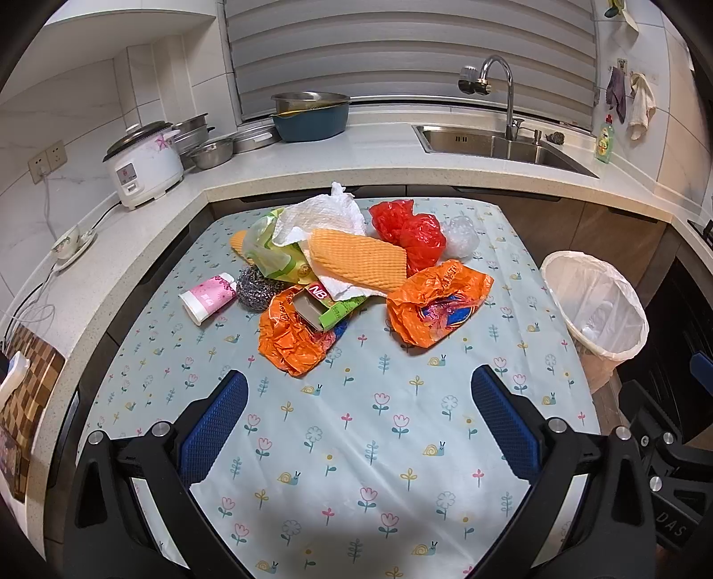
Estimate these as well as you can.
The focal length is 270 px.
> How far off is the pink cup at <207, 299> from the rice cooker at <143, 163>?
Measured in 3D, the distance from the rice cooker at <143, 163> to the pink cup at <207, 299> is 57 centimetres.
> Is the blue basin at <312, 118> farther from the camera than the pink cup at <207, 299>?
Yes
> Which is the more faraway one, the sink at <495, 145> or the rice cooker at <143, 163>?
Of the two, the sink at <495, 145> and the rice cooker at <143, 163>, the farther is the sink.
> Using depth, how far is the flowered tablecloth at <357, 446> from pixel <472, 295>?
Pixel <472, 295> lies at a distance from the flowered tablecloth at <357, 446> of about 23 centimetres.
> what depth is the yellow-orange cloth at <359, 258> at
Seen from the camera, the yellow-orange cloth at <359, 258> lies at a depth of 33 centimetres.
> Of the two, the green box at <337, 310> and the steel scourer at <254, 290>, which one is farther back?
Between the green box at <337, 310> and the steel scourer at <254, 290>, the greater distance from the camera belongs to the steel scourer.
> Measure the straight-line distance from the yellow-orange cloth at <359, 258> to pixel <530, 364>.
The yellow-orange cloth at <359, 258> and pixel <530, 364> sit about 24 centimetres from each other.
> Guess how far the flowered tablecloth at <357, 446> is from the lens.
From the viewpoint of this photo, the flowered tablecloth at <357, 446> is 22 centimetres away.
